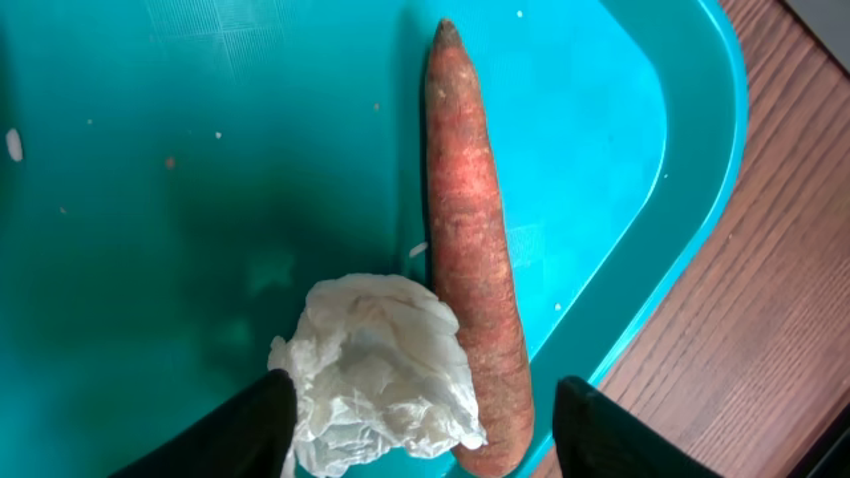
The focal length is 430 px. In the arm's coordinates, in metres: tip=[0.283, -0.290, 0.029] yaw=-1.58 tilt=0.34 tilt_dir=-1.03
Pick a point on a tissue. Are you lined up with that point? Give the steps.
Tissue: pixel (379, 372)
Where the gripper would land: (421, 392)
Error right in the image: about -0.009 m
Error up in the image: about 0.006 m
Image right, in the arm's axes = (cos(yaw), sin(yaw)) = (cos(-1.58), sin(-1.58)) = (-0.009, -1.000)
Image up, in the arm's axes = (-sin(yaw), cos(yaw)) = (1.000, -0.009)
Move = error right * image right + error up * image up = -0.009 * (-0.009, -1.000) + 0.006 * (1.000, -0.009) = (0.006, 0.009) m
Goal = tip + move = (0.283, -0.290) + (0.006, 0.009) = (0.289, -0.281) m
Distance to move = sqrt(0.006^2 + 0.009^2) = 0.011 m
Lined up (within 0.02 m)? 0.011 < 0.02, so yes
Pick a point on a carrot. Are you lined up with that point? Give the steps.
Carrot: pixel (472, 252)
Where the gripper would land: (421, 392)
Error right in the image: about 0.018 m
Error up in the image: about 0.026 m
Image right, in the arm's axes = (cos(yaw), sin(yaw)) = (cos(-1.58), sin(-1.58)) = (-0.009, -1.000)
Image up, in the arm's axes = (-sin(yaw), cos(yaw)) = (1.000, -0.009)
Move = error right * image right + error up * image up = 0.018 * (-0.009, -1.000) + 0.026 * (1.000, -0.009) = (0.026, -0.018) m
Goal = tip + move = (0.283, -0.290) + (0.026, -0.018) = (0.309, -0.308) m
Distance to move = sqrt(0.026^2 + (-0.018)^2) = 0.032 m
Lined up (within 0.02 m)? 0.032 >= 0.02, so no
